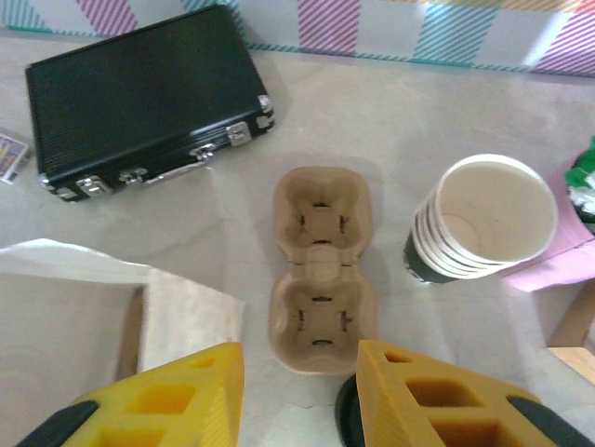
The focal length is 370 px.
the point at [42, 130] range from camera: 459 millimetres
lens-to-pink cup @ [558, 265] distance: 338 millimetres
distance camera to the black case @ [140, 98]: 466 millimetres
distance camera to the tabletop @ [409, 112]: 511 millimetres
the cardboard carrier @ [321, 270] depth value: 376 millimetres
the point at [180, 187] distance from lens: 494 millimetres
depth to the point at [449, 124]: 500 millimetres
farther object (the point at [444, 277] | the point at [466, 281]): the point at [466, 281]
